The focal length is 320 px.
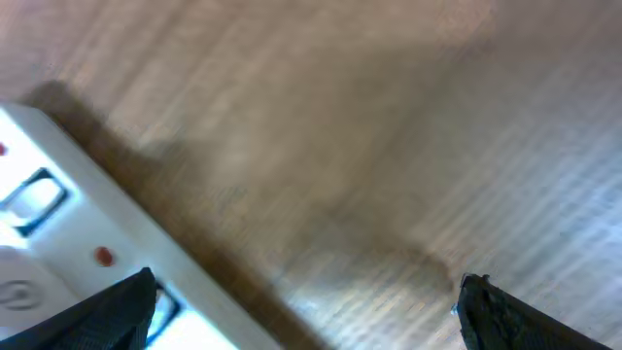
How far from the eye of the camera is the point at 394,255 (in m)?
0.105

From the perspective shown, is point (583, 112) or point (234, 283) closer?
point (583, 112)

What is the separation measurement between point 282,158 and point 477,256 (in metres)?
0.071

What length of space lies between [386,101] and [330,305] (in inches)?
2.85

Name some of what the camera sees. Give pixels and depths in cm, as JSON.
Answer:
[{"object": "socket", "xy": [58, 242], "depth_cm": 10.2}]

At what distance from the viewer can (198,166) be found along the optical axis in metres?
0.117

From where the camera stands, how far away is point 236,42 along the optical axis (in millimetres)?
112

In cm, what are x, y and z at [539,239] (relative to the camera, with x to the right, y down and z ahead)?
(7.2, 2.0, 9.6)

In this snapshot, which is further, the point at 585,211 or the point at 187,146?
the point at 187,146

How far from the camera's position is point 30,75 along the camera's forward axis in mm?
129

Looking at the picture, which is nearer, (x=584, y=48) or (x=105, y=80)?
(x=584, y=48)

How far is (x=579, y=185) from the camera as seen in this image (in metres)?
0.094

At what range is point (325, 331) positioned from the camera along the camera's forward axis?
0.111 meters

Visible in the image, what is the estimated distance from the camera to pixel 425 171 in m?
0.102

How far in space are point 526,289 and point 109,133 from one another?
0.158m

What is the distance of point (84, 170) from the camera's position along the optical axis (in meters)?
0.115

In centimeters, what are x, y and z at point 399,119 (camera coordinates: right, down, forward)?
(3.0, -1.8, 10.2)

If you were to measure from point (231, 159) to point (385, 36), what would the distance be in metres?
0.067
